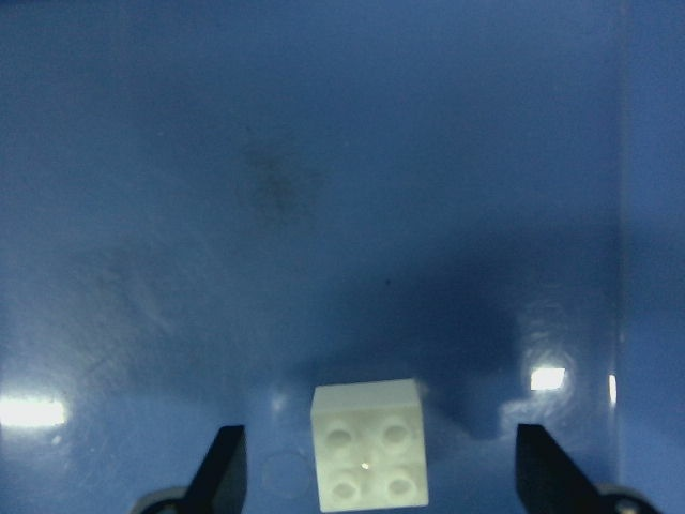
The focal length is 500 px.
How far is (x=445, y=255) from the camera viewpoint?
146 mm

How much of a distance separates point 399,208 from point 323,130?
1.19 inches

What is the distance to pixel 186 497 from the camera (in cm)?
10.8

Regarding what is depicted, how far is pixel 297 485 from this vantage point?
0.523ft

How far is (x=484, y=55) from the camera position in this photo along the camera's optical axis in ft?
0.45

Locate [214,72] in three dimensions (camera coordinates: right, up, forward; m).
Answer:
(-0.037, 0.049, 0.135)

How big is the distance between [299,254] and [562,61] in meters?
0.09

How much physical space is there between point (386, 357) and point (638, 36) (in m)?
0.11

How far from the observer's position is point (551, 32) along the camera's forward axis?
0.14 meters

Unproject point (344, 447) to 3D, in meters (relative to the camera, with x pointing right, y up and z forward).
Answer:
(-0.002, -0.052, 0.136)

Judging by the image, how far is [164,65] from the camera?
0.14 m

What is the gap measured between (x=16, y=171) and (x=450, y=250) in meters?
0.12

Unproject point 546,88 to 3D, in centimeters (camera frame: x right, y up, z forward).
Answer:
(5.4, 4.6, 13.9)

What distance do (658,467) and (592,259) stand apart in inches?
2.70

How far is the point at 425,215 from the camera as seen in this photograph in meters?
0.14

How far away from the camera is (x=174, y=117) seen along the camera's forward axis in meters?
0.14

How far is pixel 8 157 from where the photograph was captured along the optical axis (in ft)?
0.46
